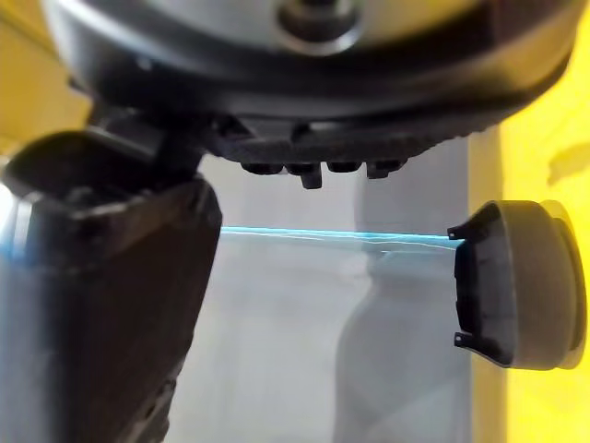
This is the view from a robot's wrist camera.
Q1. What's the distance to point (114, 340) from the camera position?
A. 0.055 m
B. 0.089 m
C. 0.146 m
D. 0.238 m
A1. A.

Q2. What distance separates point (182, 227) from the camera?
A. 0.062 m
B. 0.030 m
C. 0.007 m
D. 0.015 m
A2. A.

Q3. Identify whichever of point (215, 20) and point (142, 366) lies farther from the camera.
A. point (142, 366)
B. point (215, 20)
A3. A.

Q4. If I'm looking through this camera, how far away is point (25, 220)?
A. 0.009 m
B. 0.019 m
C. 0.041 m
D. 0.089 m
A4. C.

